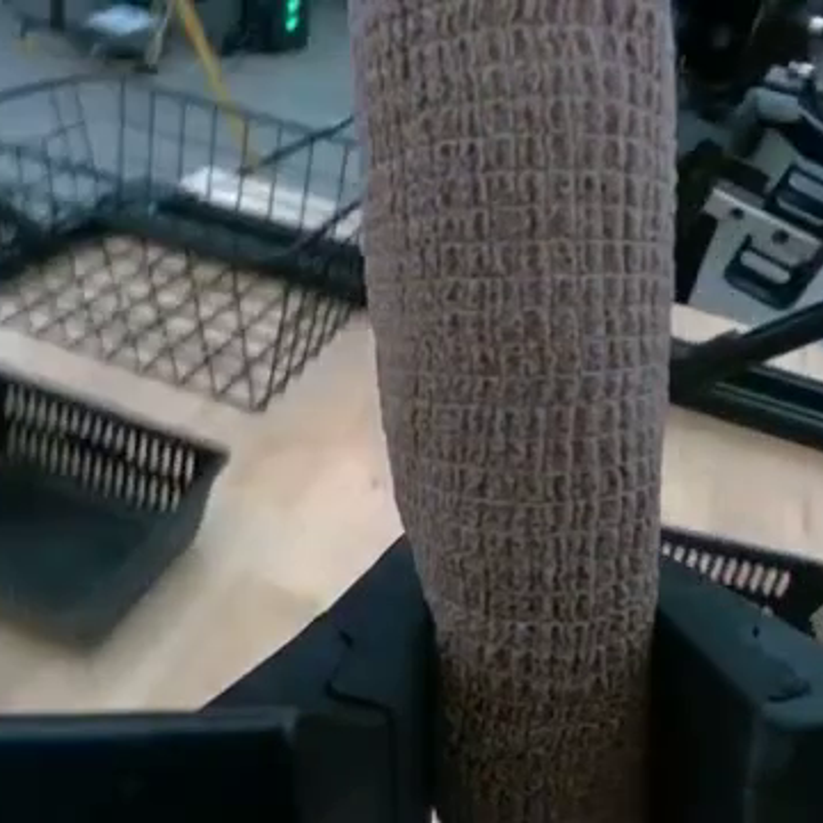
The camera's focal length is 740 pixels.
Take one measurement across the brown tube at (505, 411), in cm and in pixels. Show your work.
Actual size ≈ 2.8 cm
Edges: (382, 411), (664, 411)
Size in pixels = 664 - 382 = 282 px
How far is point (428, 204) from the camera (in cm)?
6.6
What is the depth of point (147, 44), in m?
4.009
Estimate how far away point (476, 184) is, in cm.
6.4
